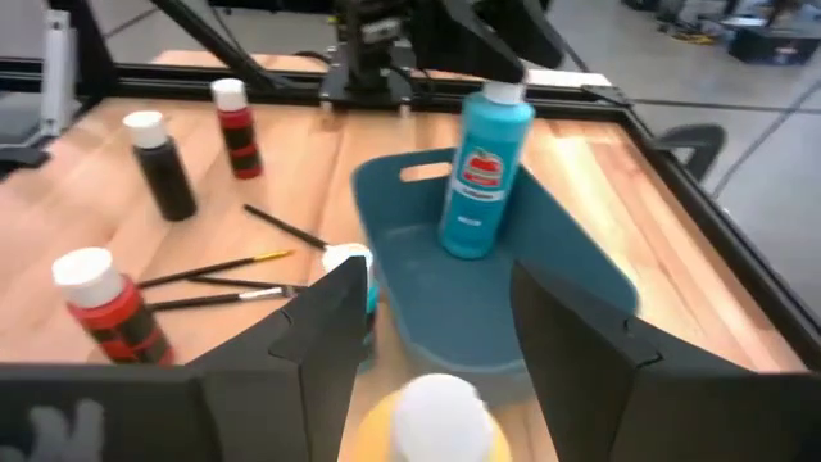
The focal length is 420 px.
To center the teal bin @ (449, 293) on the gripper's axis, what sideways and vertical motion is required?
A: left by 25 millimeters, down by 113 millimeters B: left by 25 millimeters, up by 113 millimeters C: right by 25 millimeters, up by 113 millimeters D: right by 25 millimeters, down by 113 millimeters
D

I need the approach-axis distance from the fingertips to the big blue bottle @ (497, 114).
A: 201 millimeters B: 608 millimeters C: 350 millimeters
A

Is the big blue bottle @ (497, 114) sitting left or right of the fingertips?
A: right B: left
A

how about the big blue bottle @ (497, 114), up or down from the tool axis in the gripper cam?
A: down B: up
B

